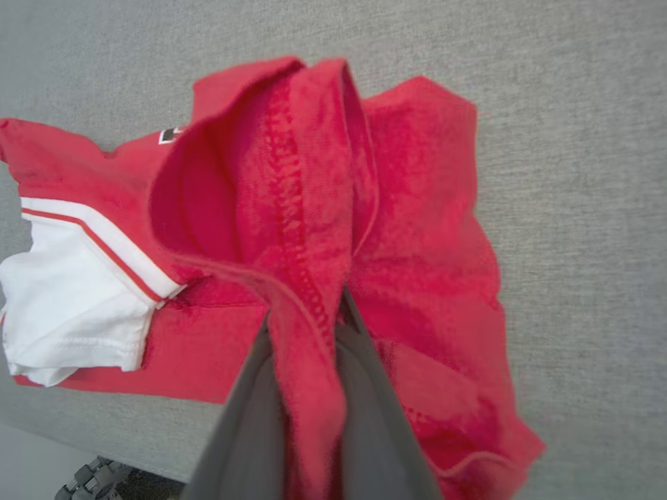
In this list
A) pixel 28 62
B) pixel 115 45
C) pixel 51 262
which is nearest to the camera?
pixel 51 262

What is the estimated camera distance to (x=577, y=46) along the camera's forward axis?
0.146 metres

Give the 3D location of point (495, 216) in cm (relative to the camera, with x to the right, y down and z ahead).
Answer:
(6.6, -1.4, 14.7)

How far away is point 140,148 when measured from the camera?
184 millimetres

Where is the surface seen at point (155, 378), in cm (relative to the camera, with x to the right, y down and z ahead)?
(-10.1, 7.4, 18.4)

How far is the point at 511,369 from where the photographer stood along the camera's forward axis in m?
0.143

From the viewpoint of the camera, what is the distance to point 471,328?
13.6cm

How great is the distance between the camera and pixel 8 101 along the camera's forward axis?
27.0 cm

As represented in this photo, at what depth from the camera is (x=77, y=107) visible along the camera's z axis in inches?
9.17

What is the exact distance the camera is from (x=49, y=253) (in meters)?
0.189

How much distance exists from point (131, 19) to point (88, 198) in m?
0.145

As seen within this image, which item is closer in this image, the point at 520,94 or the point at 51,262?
the point at 520,94

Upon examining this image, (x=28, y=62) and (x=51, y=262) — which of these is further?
(x=28, y=62)

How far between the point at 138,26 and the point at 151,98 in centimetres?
6.7

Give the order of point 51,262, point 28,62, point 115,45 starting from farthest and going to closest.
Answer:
point 28,62 > point 115,45 > point 51,262

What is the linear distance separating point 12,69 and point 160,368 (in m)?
0.325

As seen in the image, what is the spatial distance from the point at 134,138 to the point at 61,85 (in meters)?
0.111

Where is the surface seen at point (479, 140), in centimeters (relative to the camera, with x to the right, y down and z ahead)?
(6.2, -4.7, 15.2)

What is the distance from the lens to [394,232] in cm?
13.7

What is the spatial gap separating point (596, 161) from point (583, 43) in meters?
0.051

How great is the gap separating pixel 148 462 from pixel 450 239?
0.217 meters

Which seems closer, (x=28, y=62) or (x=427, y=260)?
(x=427, y=260)

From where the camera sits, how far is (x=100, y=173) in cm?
18.1
